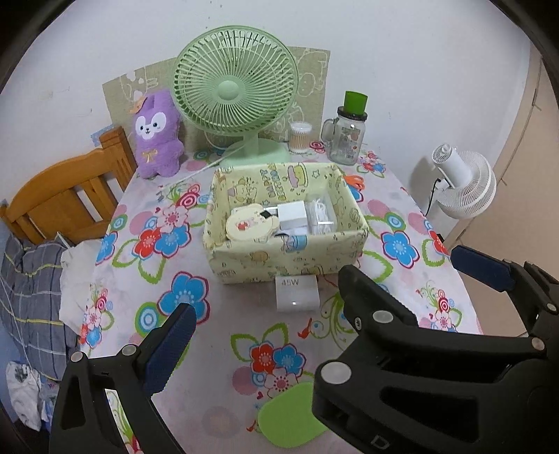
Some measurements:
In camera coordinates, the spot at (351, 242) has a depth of 25 centimetres.
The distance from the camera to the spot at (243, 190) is 34 centimetres.
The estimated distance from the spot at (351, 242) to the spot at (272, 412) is 23 centimetres.
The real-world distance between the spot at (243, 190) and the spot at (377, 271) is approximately 26 centimetres.
